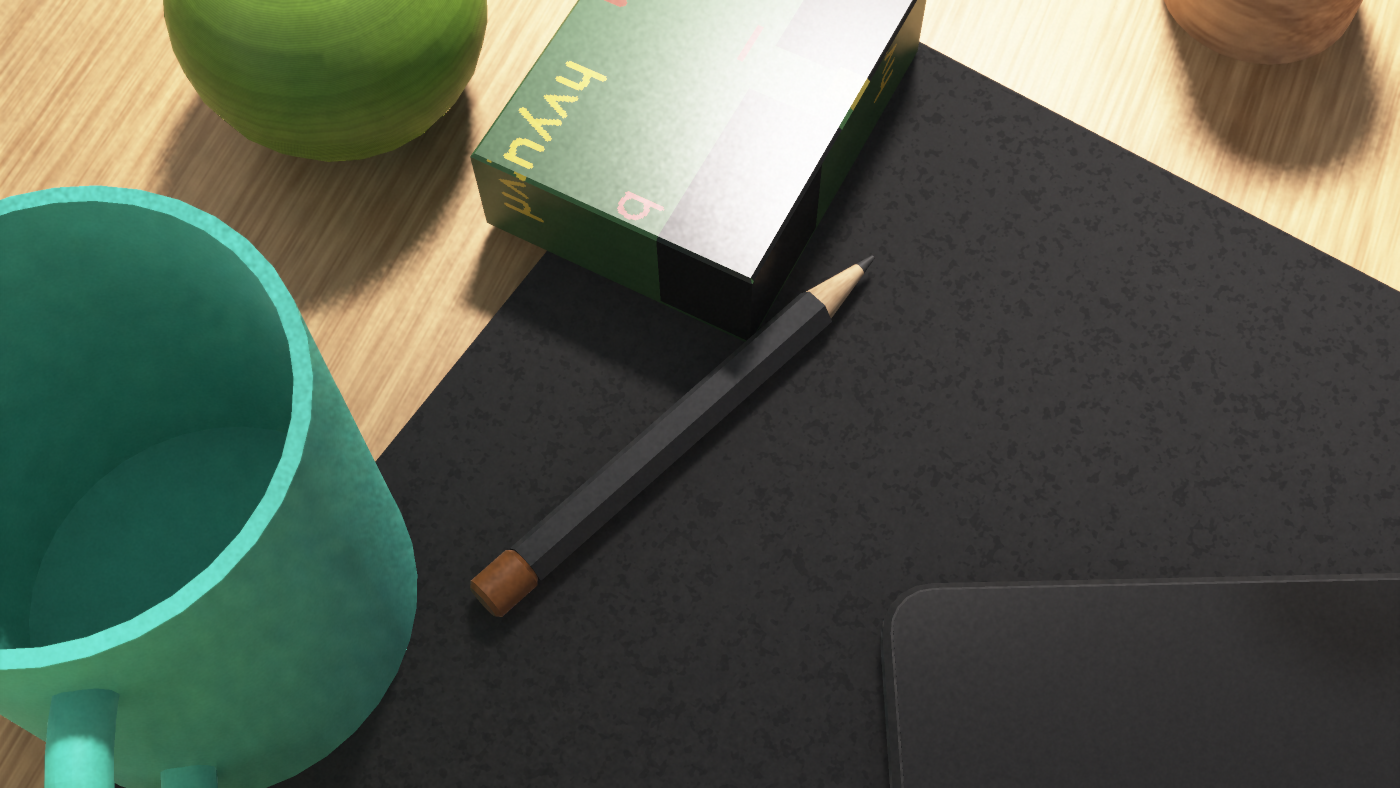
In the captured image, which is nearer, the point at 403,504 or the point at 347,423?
the point at 347,423

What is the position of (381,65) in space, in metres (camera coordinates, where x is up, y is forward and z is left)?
(0.069, 0.342, 0.067)

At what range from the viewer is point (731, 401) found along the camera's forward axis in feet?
1.15

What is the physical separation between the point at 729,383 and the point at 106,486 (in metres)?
0.13

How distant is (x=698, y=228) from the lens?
0.34 m

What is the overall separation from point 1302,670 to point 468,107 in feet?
0.74

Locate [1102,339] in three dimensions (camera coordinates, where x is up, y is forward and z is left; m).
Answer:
(0.012, 0.362, -0.089)

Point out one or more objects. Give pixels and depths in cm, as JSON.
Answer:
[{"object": "pencil", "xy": [660, 444], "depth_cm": 34.3}]

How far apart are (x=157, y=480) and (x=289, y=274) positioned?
0.189 ft

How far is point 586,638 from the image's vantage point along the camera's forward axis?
13.19 inches

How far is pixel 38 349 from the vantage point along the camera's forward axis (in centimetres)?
30.2

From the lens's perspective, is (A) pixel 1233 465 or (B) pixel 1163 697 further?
(A) pixel 1233 465

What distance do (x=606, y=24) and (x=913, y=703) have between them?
0.533 feet

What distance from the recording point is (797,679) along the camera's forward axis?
1.085 feet

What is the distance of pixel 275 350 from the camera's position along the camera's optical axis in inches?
11.93

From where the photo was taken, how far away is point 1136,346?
14.23 inches

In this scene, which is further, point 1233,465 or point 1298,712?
point 1233,465

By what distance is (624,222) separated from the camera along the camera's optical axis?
34.3 centimetres
